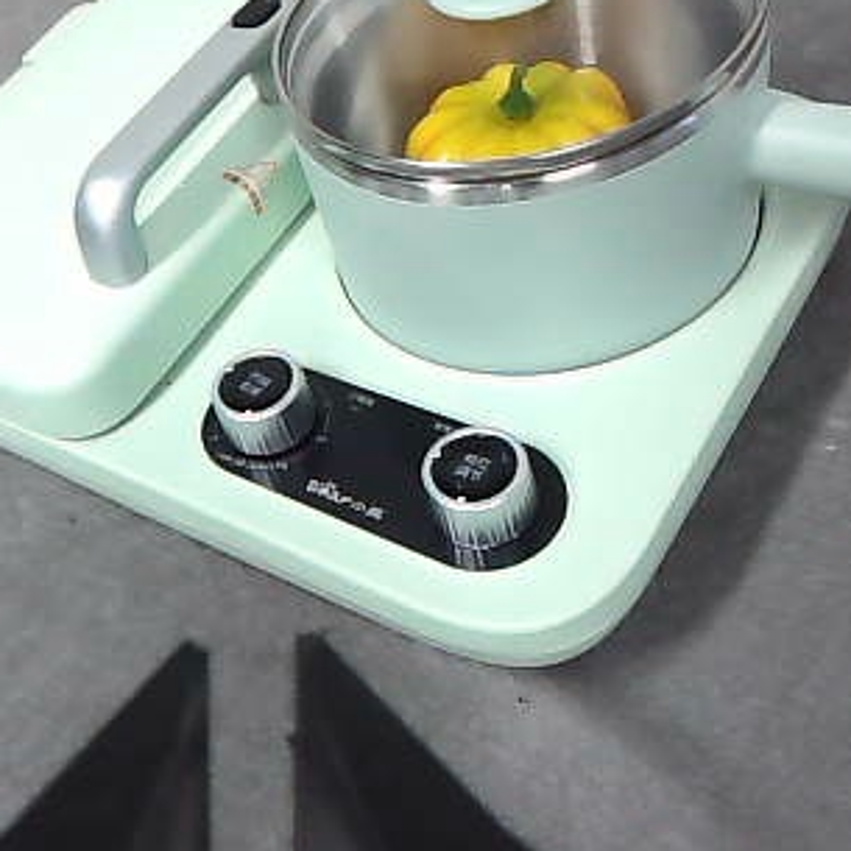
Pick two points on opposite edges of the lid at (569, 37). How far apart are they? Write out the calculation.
True size ≈ 15.6 cm
Opposite edges: (280, 37), (765, 37)
Apparent size = 765 − 280 = 485 px
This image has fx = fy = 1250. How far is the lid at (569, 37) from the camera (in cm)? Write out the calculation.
Distance from the camera = focal length × true size ÷ apparent size = 1250 × 15.6 ÷ 485 = 40.2 cm
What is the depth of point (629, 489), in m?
0.391
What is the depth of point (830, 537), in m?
0.422
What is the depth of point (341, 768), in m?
0.093
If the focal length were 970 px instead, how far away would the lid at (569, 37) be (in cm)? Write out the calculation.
Distance from the camera = focal length × true size ÷ apparent size = 970 × 15.6 ÷ 485 = 31.2 cm
